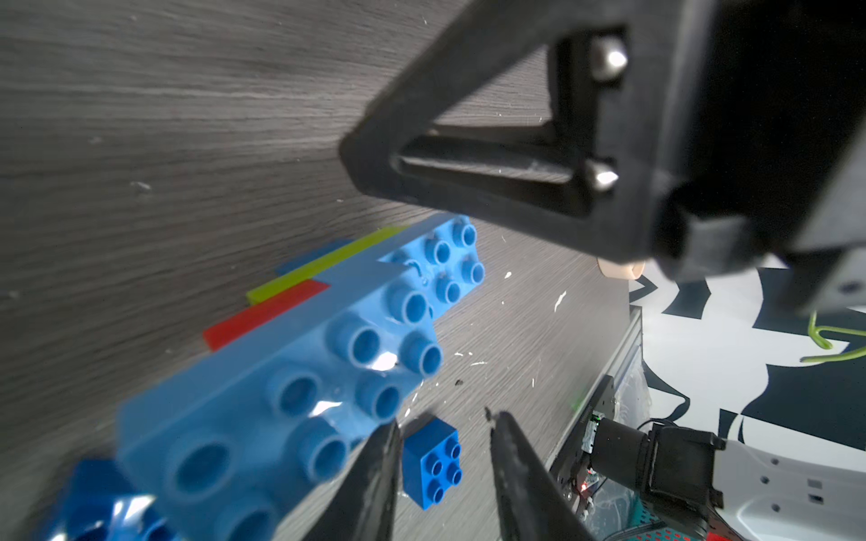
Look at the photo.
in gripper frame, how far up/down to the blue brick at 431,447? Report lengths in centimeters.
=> Move the gripper 8.4 centimeters down.
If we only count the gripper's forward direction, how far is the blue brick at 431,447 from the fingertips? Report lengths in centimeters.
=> The blue brick at 431,447: 5.0 centimeters.
